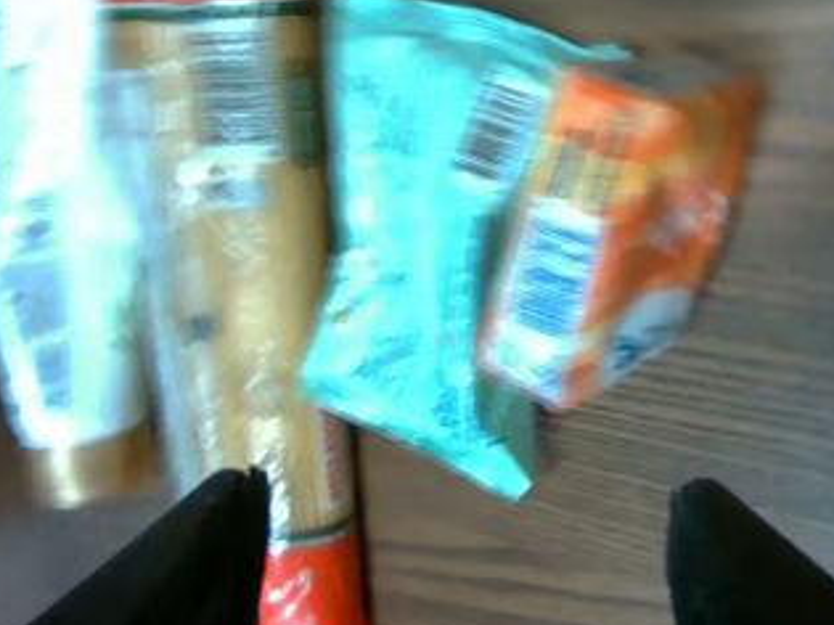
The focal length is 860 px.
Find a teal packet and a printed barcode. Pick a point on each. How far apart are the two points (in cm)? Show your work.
Teal packet: at (438, 70), depth ≈ 22.0 cm
Printed barcode: at (509, 109), depth ≈ 20.8 cm
Offset across the image ≈ 2.1 cm
Depth offset = 22.0 - 20.8 = 1.2 cm
Straight-line distance = √(offset across the image² + depth offset²) = √(2.1² + 1.2²) = 2.4 cm
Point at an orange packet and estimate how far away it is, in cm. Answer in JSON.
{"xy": [631, 184], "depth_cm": 16.7}
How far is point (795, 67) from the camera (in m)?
0.192
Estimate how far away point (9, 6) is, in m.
0.336
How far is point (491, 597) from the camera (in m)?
0.284
